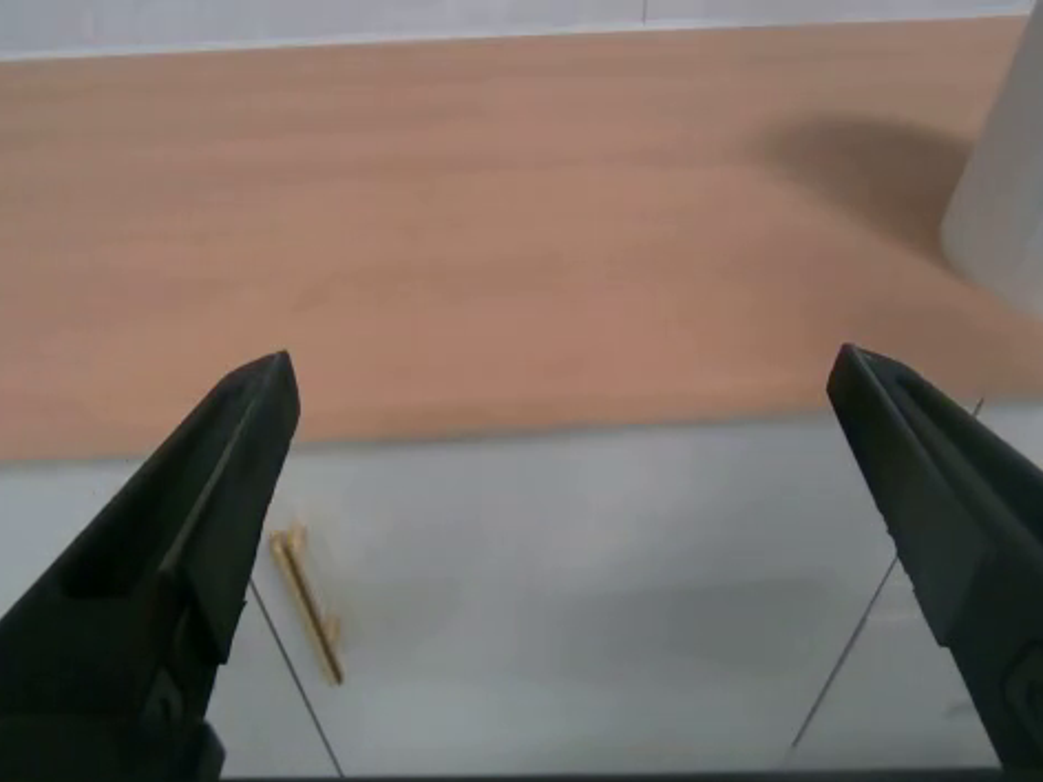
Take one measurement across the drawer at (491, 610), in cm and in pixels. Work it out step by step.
True span: about 39.6 cm
Edge pixels: (277, 626), (875, 584)
Apparent span = sqrt((875 - 277)^2 + (626 - 584)^2) = 599 px
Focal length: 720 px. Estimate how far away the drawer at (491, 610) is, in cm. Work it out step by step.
Depth = focal length * true span / apparent span = 720 * 39.6 / 599 = 47.6 cm
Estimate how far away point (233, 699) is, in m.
0.516
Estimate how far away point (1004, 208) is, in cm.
37.1
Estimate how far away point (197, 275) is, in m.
0.412
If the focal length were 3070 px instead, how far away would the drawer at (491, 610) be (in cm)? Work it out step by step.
Depth = focal length * true span / apparent span = 3070 * 39.6 / 599 = 203.0 cm
